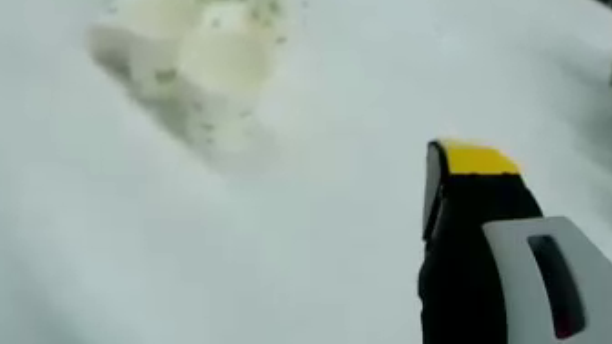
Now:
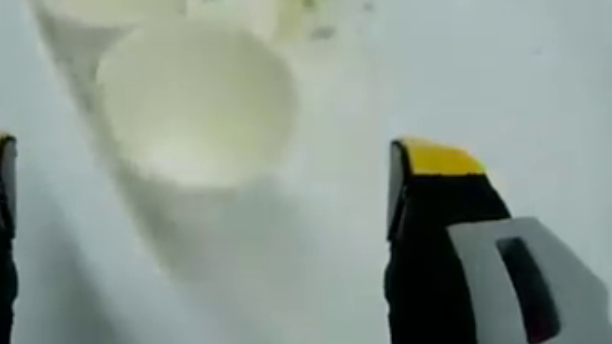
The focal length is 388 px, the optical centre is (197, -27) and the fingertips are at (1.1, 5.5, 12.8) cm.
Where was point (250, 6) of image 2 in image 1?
[236, 27]
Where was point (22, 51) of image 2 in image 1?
[93, 81]
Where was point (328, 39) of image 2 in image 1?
[283, 44]
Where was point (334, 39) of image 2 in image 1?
[287, 43]
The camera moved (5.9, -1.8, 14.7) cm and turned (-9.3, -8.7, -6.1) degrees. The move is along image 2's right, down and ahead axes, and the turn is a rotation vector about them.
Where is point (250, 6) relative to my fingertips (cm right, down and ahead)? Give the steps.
Same point in image 1: (236, 27)
Lens distortion: small
Without the rotation = (236, 27) rotated by (9.3, 8.7, 6.1) degrees = (293, -29)
Shift in x = 293 - 250 = 43 px
Pixels from centre = 293 - 197 = 96 px
Depth = (focal length * move right - pixels from centre * move ahead) / shift = (388 * 5.9 - 96 * 14.7) / 43 = (2289.2 - 1411.2) / 43 = 878 / 43 = 20.4 cm
Right of the camera = (x - centre x) * depth / focal length = (250 - 197) * 20.4 / 388 = 2.8 cm
Down from the camera = (y - centre y) * depth / focal length = (6 - (-27)) * 20.4 / 388 = 1.7 cm
Offset = (right, down, depth) - fingertips = (2.8, 1.7, 20.4) - (1.1, 5.5, 12.8) = (1.7, -3.8, 7.6) cm
If I closed now, would that point be between the fingertips? no
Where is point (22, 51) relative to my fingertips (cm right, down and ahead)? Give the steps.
Same point in image 1: (93, 81)
Lens distortion: large, but it has little effect on this depth
Without the rotation = (93, 81) rotated by (9.3, 8.7, 6.1) degrees = (149, 6)
Shift in x = 149 - 22 = 127 px
Pixels from centre = 149 - 197 = -48 px
Depth = (focal length * move right - pixels from centre * move ahead) / shift = (388 * 5.9 - (-48) * 14.7) / 127 = (2289.2 - (-705.6)) / 127 = 2994.8 / 127 = 23.6 cm
Right of the camera ≈ -11.7 cm
Down from the camera ≈ 5.3 cm
Offset = (right, down, depth) - fingertips = (-11.7, 5.3, 23.6) - (1.1, 5.5, 12.8) = (-12.8, -0.2, 10.8) cm
If I closed now, would that point be between the fingertips? no
